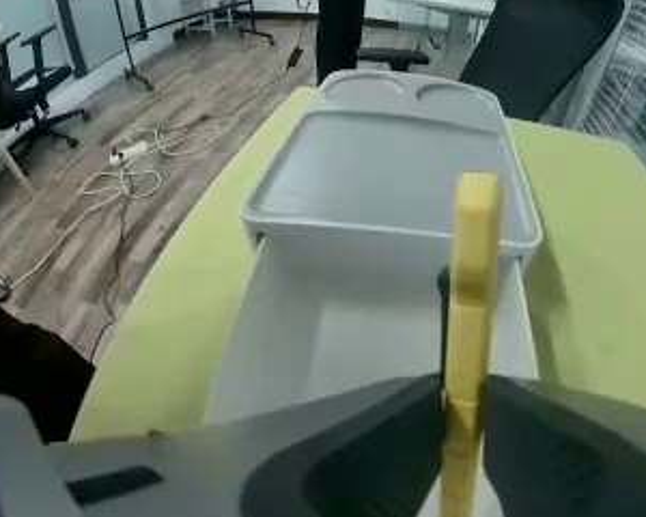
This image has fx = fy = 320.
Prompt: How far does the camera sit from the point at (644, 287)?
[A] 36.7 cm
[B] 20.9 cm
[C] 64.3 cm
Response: [B] 20.9 cm

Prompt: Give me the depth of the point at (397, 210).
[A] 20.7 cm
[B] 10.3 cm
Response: [A] 20.7 cm

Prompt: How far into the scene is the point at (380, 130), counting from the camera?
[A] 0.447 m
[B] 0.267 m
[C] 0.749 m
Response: [B] 0.267 m

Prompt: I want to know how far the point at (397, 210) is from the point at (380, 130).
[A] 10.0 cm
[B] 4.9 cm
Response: [A] 10.0 cm

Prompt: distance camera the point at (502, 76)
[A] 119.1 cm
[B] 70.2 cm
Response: [B] 70.2 cm

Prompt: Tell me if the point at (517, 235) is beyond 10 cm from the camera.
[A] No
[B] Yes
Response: [B] Yes

